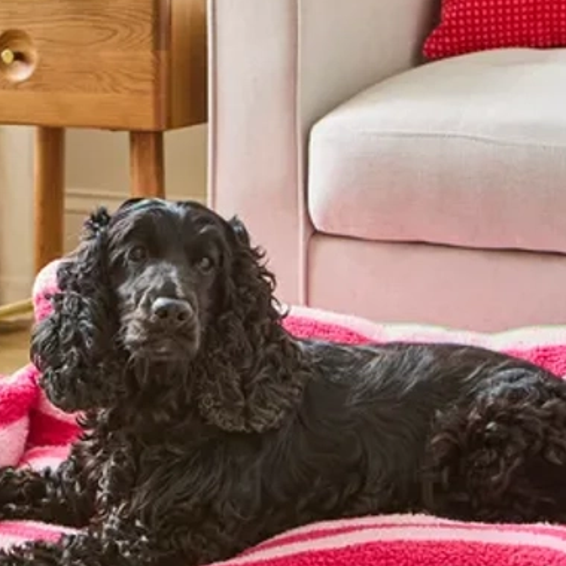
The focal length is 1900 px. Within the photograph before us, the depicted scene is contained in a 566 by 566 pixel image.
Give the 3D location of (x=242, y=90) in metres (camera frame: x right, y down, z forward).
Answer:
(-0.05, -0.25, 2.43)

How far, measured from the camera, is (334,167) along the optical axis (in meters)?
2.33

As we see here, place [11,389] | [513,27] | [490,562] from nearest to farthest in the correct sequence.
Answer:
[490,562]
[11,389]
[513,27]

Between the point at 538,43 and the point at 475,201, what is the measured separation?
51 cm

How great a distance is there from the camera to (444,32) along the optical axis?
2.69 m

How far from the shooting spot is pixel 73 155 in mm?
3825

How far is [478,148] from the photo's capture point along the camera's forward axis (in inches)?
87.9

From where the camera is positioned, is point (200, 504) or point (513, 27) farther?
point (513, 27)

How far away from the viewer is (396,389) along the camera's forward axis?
1.88 m

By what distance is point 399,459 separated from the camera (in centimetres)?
186

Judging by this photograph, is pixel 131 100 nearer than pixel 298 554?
No

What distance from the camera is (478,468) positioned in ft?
6.02

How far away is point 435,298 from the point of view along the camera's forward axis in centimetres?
233

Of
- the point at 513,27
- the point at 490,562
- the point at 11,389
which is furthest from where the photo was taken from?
the point at 513,27

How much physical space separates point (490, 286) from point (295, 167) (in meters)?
0.30

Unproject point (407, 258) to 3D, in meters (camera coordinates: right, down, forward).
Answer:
(0.15, -0.03, 2.34)

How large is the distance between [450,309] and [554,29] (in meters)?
0.54

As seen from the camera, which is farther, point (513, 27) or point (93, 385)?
point (513, 27)

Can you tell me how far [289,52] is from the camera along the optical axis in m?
2.39

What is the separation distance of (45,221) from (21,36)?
1.33 ft

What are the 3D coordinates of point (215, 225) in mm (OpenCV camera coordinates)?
(-64, -54, 1789)

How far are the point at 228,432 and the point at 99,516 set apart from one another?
0.53 feet

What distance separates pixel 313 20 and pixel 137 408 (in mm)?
755
